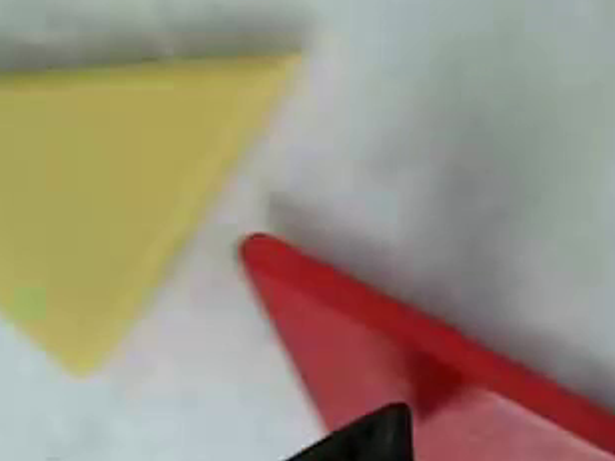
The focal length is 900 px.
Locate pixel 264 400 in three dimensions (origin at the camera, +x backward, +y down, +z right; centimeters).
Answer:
(-17.1, 3.2, -0.8)

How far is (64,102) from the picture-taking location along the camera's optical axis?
149 mm

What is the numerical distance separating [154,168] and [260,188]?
1.7 cm

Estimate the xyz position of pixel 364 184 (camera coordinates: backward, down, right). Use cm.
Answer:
(-14.0, -0.7, 0.9)

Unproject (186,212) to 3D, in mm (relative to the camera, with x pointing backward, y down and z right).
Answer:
(-150, -3, -19)

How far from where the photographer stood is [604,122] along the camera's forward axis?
0.405ft

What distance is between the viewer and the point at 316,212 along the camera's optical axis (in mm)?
146

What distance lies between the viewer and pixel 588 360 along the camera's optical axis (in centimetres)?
14.1

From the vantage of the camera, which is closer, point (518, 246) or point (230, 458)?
point (518, 246)

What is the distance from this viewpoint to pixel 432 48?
0.127 metres

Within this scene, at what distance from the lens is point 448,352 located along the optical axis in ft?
0.475

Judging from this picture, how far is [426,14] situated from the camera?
0.125 m

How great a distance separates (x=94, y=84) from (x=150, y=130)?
11mm

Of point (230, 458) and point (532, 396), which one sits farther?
point (230, 458)

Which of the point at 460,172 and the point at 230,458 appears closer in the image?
the point at 460,172

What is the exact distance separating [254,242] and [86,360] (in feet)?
0.142

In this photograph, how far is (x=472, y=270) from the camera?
0.140 meters

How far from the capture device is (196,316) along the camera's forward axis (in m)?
0.167

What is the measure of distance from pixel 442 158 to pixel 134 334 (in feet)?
0.238
